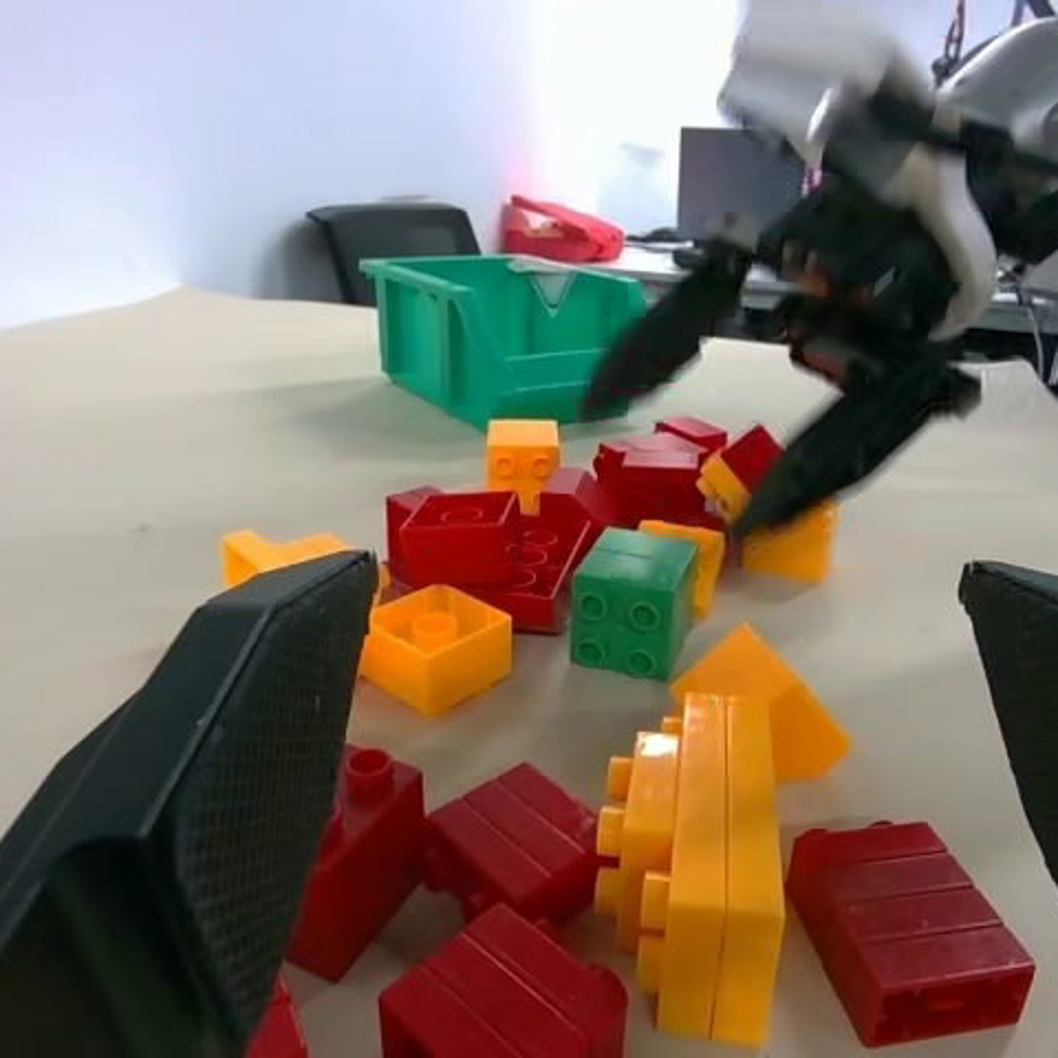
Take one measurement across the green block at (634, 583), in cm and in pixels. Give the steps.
Actual span ≈ 4.4 cm
Edge pixels: (622, 670), (642, 535)
Apparent span = √((642 − 622)² + (670 − 535)²) = 136 px
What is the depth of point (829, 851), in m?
0.178
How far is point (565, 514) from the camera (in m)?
0.301
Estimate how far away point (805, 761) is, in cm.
22.3
